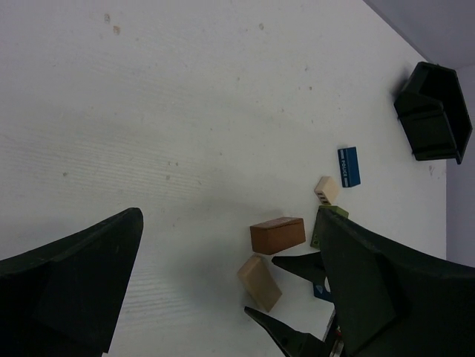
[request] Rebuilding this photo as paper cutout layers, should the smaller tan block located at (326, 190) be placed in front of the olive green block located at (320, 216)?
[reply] no
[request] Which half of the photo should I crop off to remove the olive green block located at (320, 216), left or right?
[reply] right
